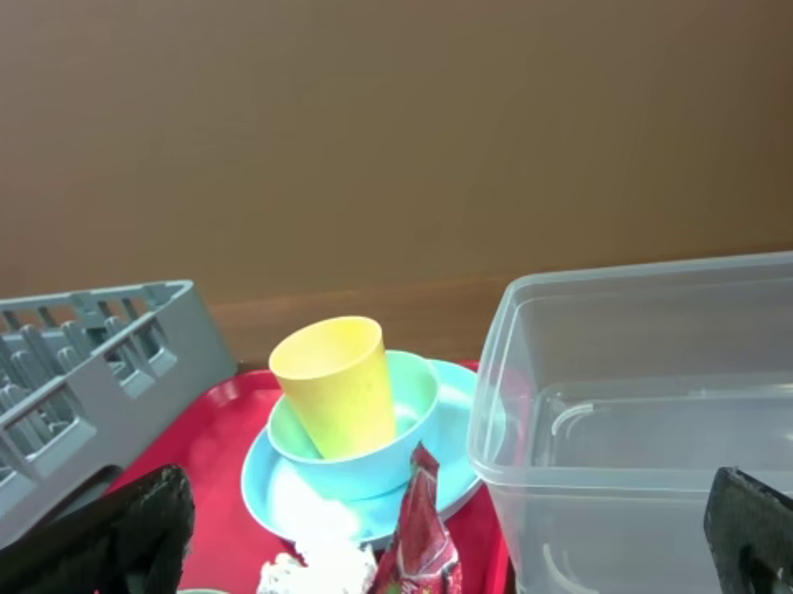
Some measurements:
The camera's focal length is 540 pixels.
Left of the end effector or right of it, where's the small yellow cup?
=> left
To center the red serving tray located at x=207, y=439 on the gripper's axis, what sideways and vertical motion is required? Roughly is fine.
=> left by 20 cm / down by 22 cm
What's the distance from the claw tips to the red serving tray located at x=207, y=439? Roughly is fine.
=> 41 cm
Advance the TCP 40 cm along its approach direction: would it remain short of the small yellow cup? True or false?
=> false
